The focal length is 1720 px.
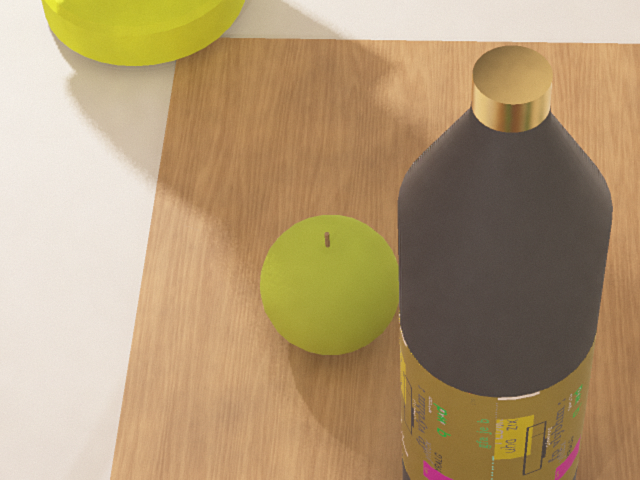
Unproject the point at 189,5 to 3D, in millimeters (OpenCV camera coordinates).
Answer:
(-81, -145, 1063)

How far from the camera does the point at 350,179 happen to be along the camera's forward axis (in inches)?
40.07

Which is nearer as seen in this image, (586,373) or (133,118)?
(586,373)

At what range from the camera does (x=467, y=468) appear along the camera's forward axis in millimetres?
792

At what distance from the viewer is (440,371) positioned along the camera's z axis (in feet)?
2.429

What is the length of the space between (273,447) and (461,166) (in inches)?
11.44

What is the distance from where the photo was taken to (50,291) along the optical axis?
3.220 feet

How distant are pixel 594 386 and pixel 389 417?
0.112m

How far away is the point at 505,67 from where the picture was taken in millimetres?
644

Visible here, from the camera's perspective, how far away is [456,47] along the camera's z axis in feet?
3.540

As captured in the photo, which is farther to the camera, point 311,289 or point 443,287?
point 311,289

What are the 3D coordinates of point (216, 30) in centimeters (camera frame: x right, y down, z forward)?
(-6.5, -13.2, 108.2)

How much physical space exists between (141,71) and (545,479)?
414 millimetres

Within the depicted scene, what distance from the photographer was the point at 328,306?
892 mm

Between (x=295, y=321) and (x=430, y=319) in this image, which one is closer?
(x=430, y=319)

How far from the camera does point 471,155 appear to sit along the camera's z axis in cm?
66.1

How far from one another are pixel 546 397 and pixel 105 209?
0.362 m
